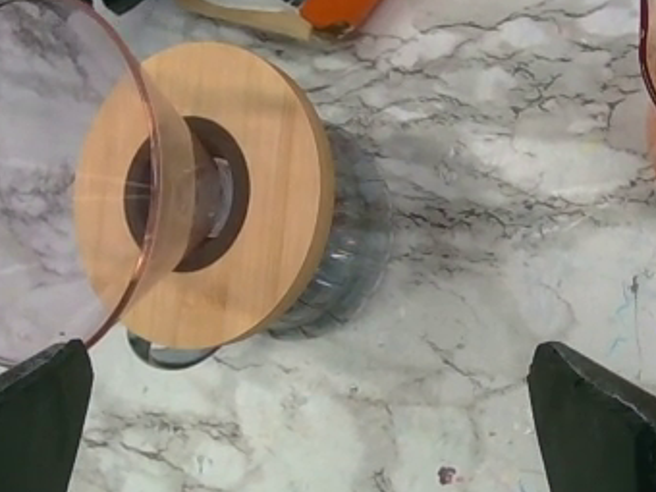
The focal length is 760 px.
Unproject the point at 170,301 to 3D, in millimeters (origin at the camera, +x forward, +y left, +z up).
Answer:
(297, 61, -22)

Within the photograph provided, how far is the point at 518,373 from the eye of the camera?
1.110ft

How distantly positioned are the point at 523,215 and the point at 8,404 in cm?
26.8

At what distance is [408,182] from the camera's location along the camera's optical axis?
1.210ft

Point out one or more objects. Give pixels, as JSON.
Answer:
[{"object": "dripper", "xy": [168, 190]}]

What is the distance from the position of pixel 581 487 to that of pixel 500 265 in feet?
0.768

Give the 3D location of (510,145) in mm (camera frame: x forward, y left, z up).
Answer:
(345, -83, 46)

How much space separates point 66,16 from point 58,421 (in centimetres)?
14.0

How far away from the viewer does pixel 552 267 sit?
1.094ft

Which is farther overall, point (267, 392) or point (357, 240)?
point (267, 392)

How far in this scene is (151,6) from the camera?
17.77 inches

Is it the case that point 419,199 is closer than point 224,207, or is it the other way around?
point 224,207

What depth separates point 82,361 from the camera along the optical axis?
148 millimetres

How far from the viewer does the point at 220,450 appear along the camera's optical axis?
41.3 cm

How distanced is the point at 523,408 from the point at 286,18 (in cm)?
20.9

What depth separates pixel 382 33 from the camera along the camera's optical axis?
37.9 cm

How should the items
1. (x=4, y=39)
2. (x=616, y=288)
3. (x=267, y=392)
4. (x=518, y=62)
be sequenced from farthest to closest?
(x=267, y=392) > (x=518, y=62) > (x=616, y=288) > (x=4, y=39)

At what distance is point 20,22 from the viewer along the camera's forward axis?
232 mm
